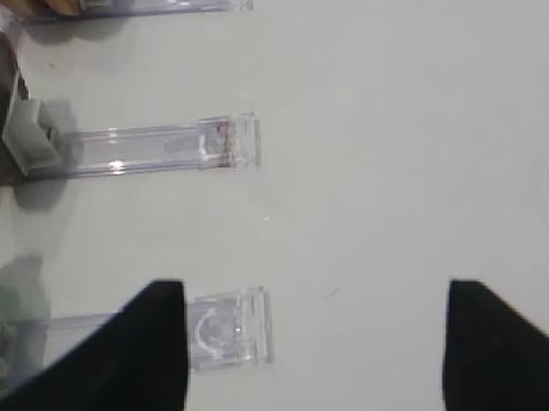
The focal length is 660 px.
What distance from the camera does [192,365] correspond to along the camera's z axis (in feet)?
1.105

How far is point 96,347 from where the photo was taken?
94 millimetres

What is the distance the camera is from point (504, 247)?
14.27 inches

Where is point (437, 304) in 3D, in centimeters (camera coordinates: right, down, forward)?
(8.6, 5.2, 34.6)

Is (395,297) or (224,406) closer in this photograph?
(224,406)

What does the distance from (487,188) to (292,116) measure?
131mm

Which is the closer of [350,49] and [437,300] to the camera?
[437,300]

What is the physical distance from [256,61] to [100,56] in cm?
11.0

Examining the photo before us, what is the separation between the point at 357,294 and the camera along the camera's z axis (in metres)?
0.352

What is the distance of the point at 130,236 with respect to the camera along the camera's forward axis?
1.261 feet

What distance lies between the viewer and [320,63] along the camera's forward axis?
1.492 feet

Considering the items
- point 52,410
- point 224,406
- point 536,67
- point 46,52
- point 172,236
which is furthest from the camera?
point 46,52

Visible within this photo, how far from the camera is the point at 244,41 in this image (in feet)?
1.550

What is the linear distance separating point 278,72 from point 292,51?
0.076 ft

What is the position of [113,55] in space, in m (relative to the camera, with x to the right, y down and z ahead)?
(-0.112, -0.106, 0.473)

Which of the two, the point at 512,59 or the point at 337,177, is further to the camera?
the point at 512,59

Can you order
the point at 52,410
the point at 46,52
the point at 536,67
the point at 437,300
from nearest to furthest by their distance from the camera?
the point at 52,410 < the point at 437,300 < the point at 536,67 < the point at 46,52

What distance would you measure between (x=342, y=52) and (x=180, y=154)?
0.137 meters

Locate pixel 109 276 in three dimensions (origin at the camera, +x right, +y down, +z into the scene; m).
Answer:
(-0.089, 0.039, 0.370)

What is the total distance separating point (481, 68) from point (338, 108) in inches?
4.07

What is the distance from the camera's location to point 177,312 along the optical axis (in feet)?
0.375

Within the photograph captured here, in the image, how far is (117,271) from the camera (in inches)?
14.62

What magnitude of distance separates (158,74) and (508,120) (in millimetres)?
235
